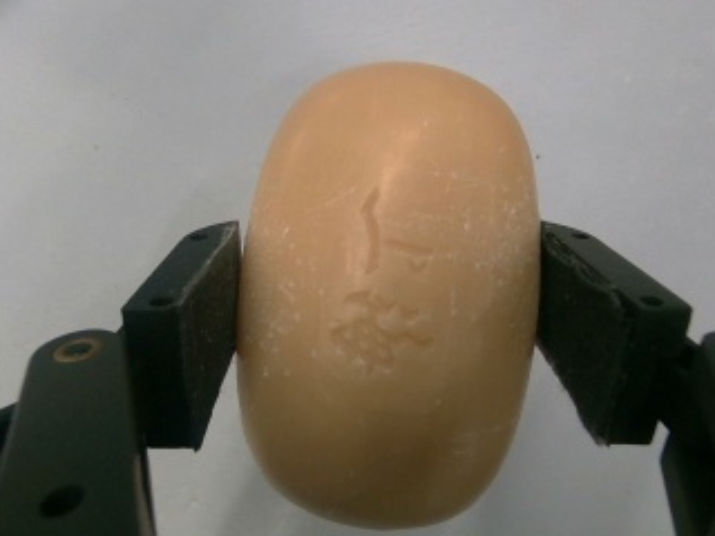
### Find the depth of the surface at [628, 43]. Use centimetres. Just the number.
16.0

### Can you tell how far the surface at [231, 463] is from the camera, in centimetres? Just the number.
15.0

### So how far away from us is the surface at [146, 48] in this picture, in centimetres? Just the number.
16.4

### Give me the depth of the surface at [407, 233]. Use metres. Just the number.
0.080

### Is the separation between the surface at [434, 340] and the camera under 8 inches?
Yes.

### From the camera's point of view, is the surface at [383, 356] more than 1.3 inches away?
Yes.

